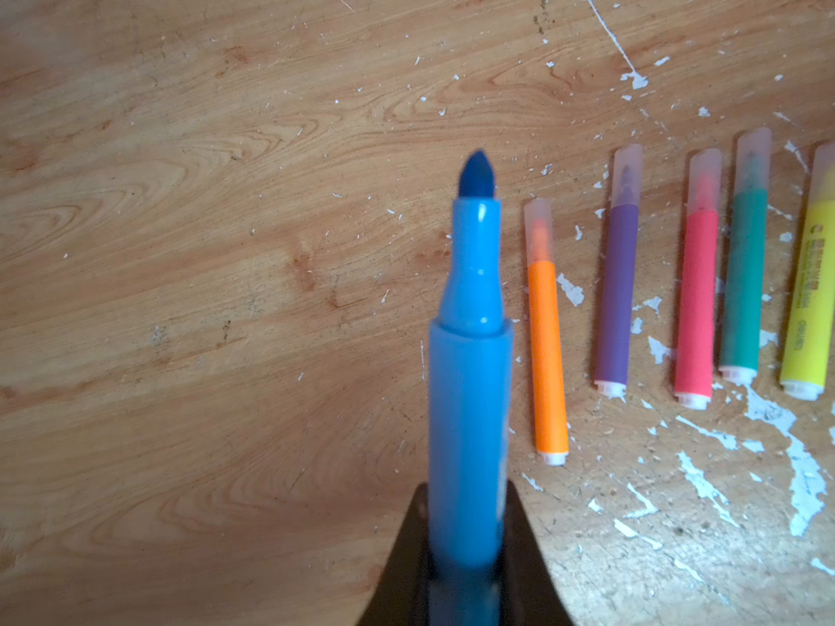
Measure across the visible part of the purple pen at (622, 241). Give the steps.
Physical size ≈ 13.6 cm
Endpoints: (609, 397), (631, 144)
Apparent size = √((631 − 609)² + (397 − 144)²) = 254 px
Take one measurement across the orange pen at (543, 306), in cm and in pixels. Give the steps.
Physical size ≈ 13.7 cm
Endpoints: (537, 198), (553, 465)
Apparent size = √((553 − 537)² + (465 − 198)²) = 267 px
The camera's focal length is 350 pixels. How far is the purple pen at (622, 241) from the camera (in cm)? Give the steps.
Distance = focal length × physical size / apparent size = 350 × 13.6 / 254 = 18.7 cm
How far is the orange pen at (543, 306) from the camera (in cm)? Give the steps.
Distance = focal length × physical size / apparent size = 350 × 13.7 / 267 = 18.0 cm
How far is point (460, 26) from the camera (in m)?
0.256
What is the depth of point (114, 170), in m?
0.262
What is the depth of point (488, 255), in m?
0.054
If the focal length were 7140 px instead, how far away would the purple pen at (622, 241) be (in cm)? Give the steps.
Distance = focal length × physical size / apparent size = 7140 × 13.6 / 254 = 382.3 cm
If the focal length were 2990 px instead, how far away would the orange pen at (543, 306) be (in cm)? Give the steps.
Distance = focal length × physical size / apparent size = 2990 × 13.7 / 267 = 153.4 cm
